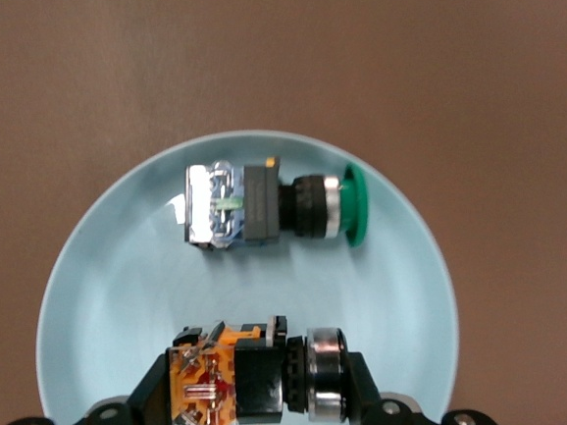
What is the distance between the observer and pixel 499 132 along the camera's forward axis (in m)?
0.212

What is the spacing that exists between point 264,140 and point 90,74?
0.097 meters

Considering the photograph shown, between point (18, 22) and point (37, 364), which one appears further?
point (18, 22)

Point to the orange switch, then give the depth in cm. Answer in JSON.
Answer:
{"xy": [230, 383], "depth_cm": 13.3}

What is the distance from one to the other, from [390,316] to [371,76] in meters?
0.128

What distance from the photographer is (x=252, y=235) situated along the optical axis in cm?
15.9

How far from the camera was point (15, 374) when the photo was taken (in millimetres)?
171

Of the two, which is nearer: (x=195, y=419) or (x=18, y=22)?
(x=195, y=419)

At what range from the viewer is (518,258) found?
20.3 centimetres

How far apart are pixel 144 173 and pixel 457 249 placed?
0.531 ft

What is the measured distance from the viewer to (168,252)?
0.183 m

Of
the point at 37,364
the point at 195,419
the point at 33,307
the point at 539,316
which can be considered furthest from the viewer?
the point at 539,316

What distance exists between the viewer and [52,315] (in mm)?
160

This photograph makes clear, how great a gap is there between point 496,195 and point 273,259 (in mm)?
127

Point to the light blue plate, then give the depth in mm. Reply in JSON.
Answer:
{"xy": [105, 279], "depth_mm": 177}

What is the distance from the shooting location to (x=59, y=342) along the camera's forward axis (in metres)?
0.163

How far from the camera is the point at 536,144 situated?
0.698 feet

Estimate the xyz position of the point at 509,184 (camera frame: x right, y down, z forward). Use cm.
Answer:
(12.5, -1.6, 20.8)

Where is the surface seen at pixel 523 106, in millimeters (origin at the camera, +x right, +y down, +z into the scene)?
(136, -60, 215)
